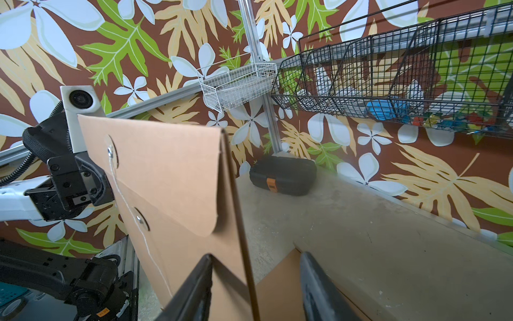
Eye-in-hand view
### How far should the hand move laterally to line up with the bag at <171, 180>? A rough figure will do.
4 cm left.

